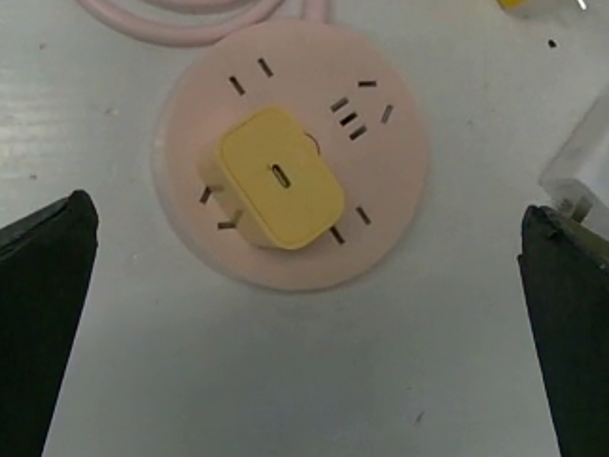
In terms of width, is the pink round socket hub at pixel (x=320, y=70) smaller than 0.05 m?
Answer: No
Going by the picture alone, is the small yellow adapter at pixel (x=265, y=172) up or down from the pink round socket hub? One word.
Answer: Down
